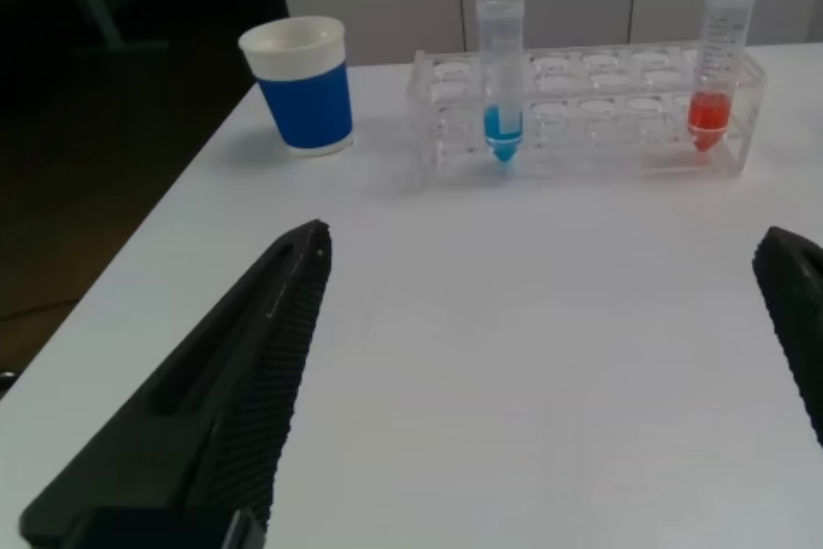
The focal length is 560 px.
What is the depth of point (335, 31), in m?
0.43
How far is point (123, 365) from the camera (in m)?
0.30
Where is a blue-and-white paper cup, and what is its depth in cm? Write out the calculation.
Location: (306, 106)
Endpoints: (290, 18), (301, 154)
Size in pixels = √((301 - 290)² + (154 - 18)²) = 136 px
Physical size ≈ 10.8 cm
Distance = focal length · physical size / size in pixels = 560 · 10.8 / 136 = 44.5 cm
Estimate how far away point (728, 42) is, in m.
0.35
